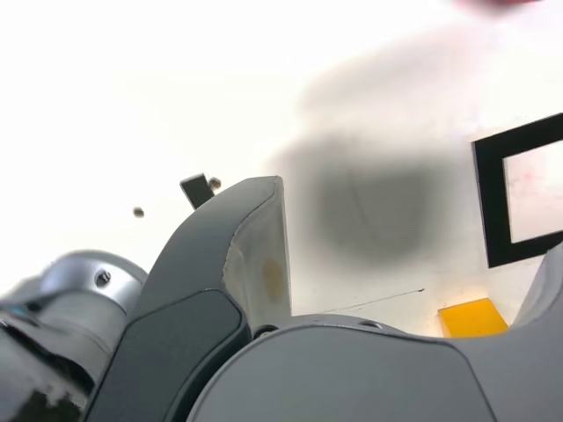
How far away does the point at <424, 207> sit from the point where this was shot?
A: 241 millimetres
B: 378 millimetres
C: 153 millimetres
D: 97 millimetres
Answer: A
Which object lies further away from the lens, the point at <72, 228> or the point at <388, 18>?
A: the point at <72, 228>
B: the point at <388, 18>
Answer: A
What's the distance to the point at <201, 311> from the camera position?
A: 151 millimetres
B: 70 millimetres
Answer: B
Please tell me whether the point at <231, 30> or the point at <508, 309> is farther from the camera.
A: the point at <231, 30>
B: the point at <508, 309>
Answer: B
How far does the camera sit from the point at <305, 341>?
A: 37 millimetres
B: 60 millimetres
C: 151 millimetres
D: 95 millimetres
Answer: B
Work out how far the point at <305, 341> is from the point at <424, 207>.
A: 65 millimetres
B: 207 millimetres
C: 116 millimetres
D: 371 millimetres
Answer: B
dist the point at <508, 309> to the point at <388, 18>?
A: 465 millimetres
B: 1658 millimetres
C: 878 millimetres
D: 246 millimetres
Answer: D
